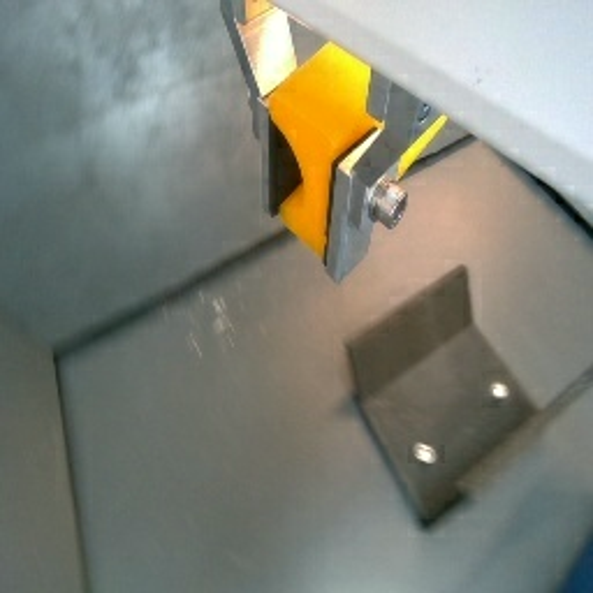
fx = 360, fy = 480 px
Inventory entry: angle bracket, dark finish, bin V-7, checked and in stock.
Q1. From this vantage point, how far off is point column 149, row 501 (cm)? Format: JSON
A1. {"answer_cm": 25.2}

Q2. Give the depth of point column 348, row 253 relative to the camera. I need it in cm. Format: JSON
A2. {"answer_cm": 12.9}

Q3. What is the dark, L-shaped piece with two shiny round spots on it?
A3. A metal angle bracket

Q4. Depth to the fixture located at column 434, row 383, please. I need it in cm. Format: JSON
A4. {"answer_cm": 28.6}

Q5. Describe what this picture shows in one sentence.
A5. A gripper with orange-yellow pads and metal plates hangs over a grey surface where a dark angled bracket is held down, with grey walls around it.

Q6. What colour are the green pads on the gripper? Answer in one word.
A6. Orange

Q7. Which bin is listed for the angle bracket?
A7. Bin V-7

